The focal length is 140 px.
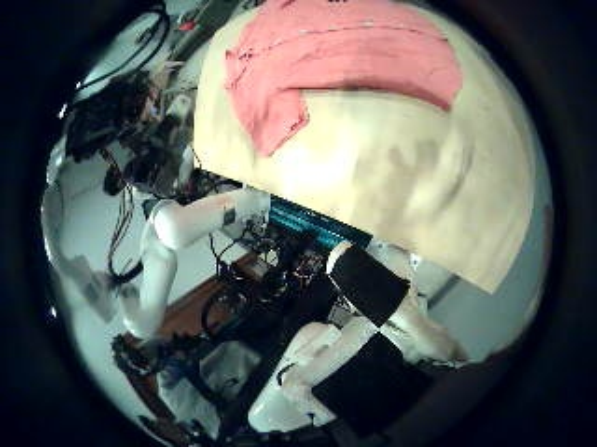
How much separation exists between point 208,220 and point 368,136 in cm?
39.5

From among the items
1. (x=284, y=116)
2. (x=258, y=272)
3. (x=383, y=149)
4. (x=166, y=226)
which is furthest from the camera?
(x=258, y=272)

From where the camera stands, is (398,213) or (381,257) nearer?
(398,213)

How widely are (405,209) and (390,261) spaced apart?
4.08 inches

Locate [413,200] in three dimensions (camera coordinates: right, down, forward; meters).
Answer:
(0.219, -0.036, 0.210)

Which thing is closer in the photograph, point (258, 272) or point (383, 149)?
point (383, 149)

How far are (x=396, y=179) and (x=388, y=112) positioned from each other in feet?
0.405

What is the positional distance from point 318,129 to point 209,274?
1.864m

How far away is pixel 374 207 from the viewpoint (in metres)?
0.258

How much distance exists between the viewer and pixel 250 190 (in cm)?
43.7

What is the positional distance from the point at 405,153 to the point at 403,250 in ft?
0.636

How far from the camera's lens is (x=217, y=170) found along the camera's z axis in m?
0.500

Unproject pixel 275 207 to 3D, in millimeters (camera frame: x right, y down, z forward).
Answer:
(-64, -41, 467)

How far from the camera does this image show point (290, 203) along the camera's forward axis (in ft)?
1.445

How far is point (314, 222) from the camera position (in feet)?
1.338

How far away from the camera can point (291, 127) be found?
0.280 m

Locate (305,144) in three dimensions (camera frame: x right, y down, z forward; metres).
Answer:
(0.023, -0.166, 0.287)

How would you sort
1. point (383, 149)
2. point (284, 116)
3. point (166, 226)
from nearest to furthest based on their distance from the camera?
point (383, 149), point (166, 226), point (284, 116)

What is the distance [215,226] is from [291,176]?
9.29 inches

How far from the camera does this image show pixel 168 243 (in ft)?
0.814

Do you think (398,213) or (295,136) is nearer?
(398,213)

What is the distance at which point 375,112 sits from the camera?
0.190m

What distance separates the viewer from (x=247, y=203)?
41.4 centimetres
